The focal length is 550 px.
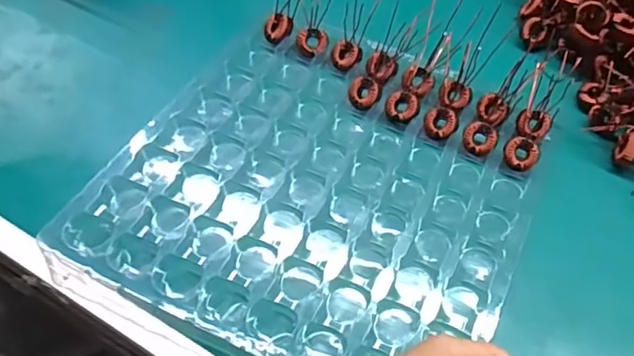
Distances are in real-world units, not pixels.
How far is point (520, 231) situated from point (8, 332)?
0.595 metres

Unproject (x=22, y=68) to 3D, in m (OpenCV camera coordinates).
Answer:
(-0.241, -0.091, 0.499)

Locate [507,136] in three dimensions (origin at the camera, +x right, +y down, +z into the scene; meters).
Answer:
(0.155, -0.033, 0.422)

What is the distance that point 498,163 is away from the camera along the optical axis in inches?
16.22

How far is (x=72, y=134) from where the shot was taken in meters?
0.458

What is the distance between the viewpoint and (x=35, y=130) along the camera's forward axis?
0.459 metres

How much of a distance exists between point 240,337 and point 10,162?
0.240 m

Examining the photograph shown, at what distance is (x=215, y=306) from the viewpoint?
0.362 meters

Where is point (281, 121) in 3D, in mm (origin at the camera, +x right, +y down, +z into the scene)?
(-25, -45, 445)

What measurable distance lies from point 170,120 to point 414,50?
0.673ft

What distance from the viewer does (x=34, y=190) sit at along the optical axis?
0.436 metres

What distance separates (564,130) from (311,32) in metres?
0.234

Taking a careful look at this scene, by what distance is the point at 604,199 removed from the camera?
15.80 inches

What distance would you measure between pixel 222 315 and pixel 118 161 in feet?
0.456

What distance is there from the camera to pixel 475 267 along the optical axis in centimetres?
36.7

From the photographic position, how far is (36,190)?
435 mm

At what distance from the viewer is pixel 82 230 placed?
389 mm
